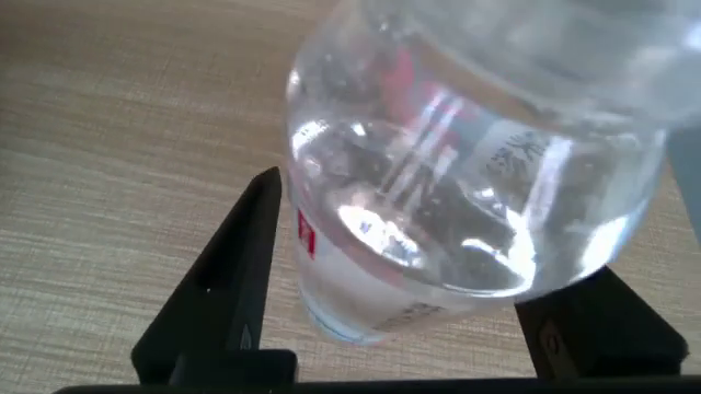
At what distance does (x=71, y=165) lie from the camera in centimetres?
19.7

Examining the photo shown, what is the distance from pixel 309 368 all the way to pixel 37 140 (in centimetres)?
19.6

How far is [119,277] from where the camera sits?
0.179 m

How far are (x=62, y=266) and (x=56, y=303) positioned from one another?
18 millimetres

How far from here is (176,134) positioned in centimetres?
21.8

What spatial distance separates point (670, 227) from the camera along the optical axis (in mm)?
263

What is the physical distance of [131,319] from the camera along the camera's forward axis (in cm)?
17.2

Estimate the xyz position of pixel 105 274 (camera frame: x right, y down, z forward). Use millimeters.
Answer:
(-124, 39, 178)

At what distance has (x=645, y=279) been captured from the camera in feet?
0.787

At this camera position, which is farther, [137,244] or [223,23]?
[223,23]

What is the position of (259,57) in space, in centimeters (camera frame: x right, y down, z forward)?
(-6.6, -10.0, 25.5)

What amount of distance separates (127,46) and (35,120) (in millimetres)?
73

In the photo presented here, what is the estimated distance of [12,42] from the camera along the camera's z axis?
0.220 metres

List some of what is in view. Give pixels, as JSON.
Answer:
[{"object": "bottle", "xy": [438, 186]}]

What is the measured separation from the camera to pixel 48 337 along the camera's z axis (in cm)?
16.2

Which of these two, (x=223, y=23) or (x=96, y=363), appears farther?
(x=223, y=23)

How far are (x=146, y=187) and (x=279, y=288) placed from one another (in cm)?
9.6

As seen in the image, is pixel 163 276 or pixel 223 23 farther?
pixel 223 23
